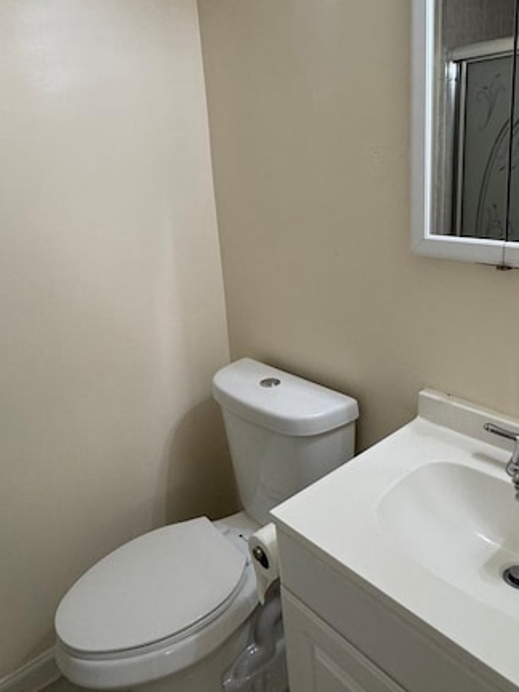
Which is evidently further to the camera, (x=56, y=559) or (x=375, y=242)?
(x=56, y=559)

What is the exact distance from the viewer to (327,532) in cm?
96

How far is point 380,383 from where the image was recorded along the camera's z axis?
1.36 metres

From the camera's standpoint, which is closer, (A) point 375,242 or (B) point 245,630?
(A) point 375,242

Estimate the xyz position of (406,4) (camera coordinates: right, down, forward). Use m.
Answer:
(0.29, -0.67, 1.02)

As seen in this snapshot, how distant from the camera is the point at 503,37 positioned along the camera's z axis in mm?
915

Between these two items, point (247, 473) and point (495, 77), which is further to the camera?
point (247, 473)

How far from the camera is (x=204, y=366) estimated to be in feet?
5.95

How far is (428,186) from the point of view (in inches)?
42.4

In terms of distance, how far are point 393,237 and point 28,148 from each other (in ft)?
2.96

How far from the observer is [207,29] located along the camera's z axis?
4.83 ft

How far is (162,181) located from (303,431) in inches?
31.6

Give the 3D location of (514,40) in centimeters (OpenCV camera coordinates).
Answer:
(44, -53, 90)

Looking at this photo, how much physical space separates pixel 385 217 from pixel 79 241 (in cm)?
80

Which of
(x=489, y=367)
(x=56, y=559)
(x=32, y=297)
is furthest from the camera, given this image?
(x=56, y=559)

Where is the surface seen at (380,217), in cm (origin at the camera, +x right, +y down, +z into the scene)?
(27, -29, 121)

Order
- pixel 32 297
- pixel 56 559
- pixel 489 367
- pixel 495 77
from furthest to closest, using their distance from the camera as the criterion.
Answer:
pixel 56 559 → pixel 32 297 → pixel 489 367 → pixel 495 77

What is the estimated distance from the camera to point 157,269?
1616 millimetres

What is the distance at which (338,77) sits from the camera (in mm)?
1182

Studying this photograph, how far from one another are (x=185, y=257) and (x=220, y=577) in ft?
2.87

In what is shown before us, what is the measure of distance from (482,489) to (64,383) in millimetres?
1063

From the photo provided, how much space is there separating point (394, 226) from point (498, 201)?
0.24 meters

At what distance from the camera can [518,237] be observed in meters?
0.99
